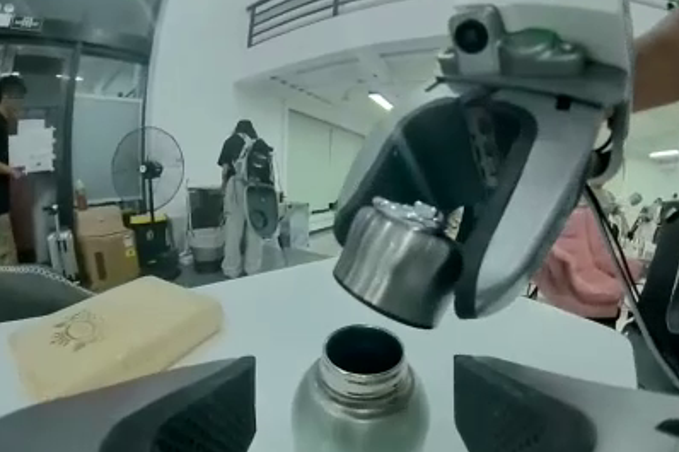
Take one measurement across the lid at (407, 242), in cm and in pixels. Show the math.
Physical size ~ 4.5 cm
Opposite edges: (380, 310), (423, 203)
Size in pixels = sqrt((423 - 380)**2 + (310 - 203)**2) = 115 px
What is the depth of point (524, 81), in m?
0.11
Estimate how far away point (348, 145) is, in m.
5.26
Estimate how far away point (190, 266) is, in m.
2.47
